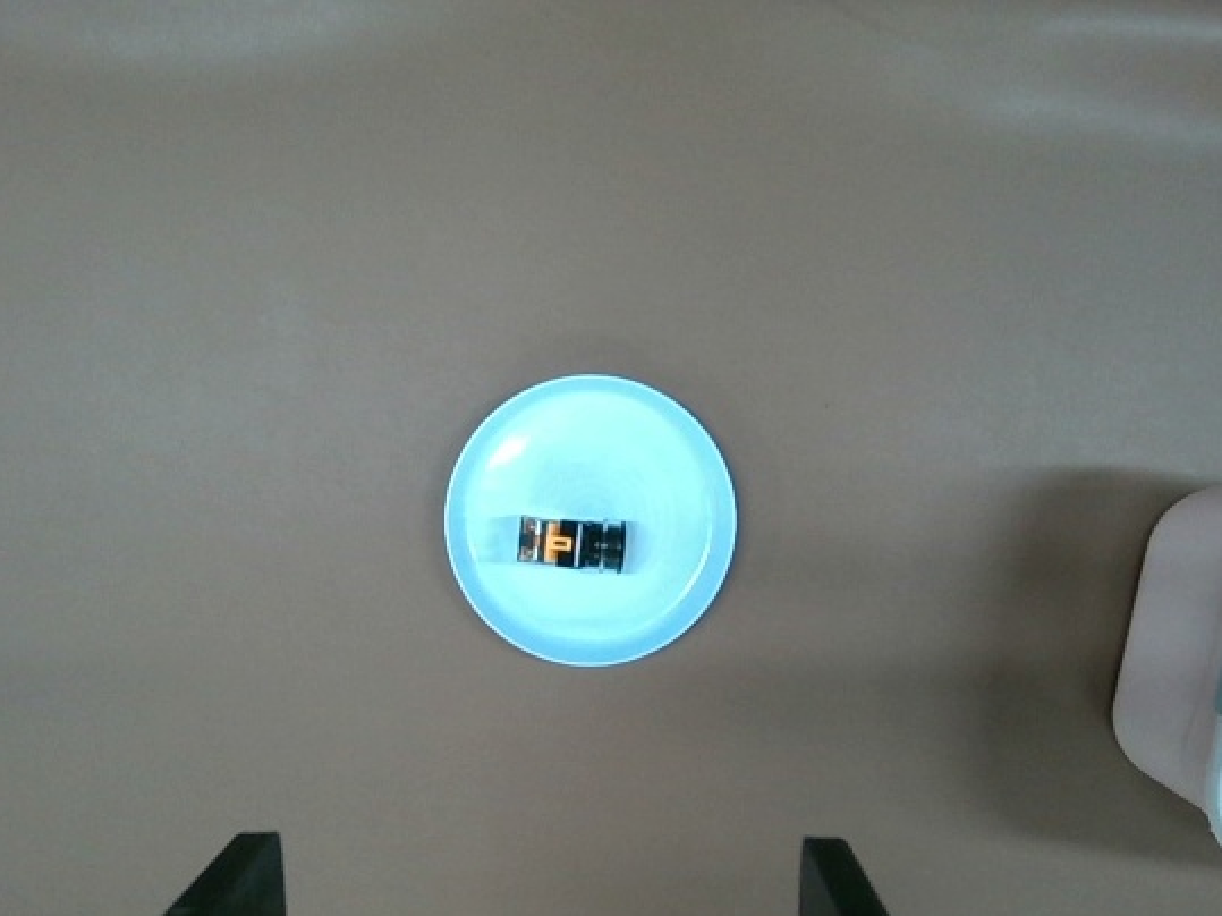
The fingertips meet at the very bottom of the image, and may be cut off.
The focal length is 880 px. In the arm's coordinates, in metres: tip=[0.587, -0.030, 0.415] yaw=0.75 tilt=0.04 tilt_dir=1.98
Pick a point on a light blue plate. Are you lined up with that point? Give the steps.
Light blue plate: at (586, 447)
Going straight down, the gripper lands at: (573, 616)
Gap right in the picture ≈ 0.010 m
Gap up in the picture ≈ 0.110 m
Picture right, in the arm's axes = (cos(yaw), sin(yaw)) = (cos(0.75), sin(0.75)) = (0.732, 0.682)
Picture up, in the arm's axes = (-sin(yaw), cos(yaw)) = (-0.682, 0.732)
Move = gap right · picture right + gap up · picture up = 0.010 · (0.732, 0.682) + 0.110 · (-0.682, 0.732) = (-0.068, 0.087) m
New position = tip + move = (0.587, -0.030) + (-0.068, 0.087) = (0.519, 0.057) m
Distance to move = √((-0.068)² + 0.087²) = 0.110 m
Lined up (within 0.02 m)? 0.110 ≥ 0.02, so no
